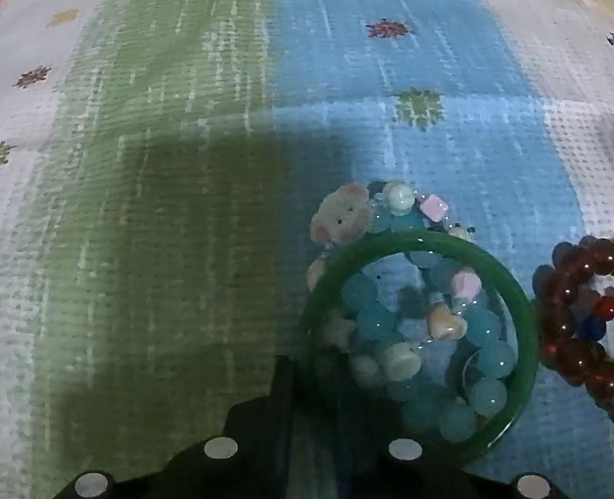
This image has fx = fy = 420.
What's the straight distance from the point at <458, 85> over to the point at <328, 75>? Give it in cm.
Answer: 5.7
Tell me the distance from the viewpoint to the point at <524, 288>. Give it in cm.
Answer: 12.9
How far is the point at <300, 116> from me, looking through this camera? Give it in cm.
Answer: 15.9
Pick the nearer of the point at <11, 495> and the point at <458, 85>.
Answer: point at <11, 495>
